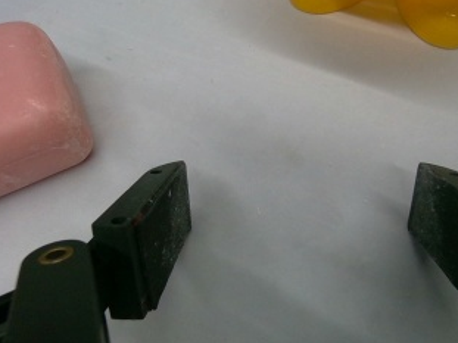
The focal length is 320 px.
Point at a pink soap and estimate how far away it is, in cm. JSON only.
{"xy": [12, 109], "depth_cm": 9.3}
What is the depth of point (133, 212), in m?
0.063
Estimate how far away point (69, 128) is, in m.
0.099
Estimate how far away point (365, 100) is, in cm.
12.8
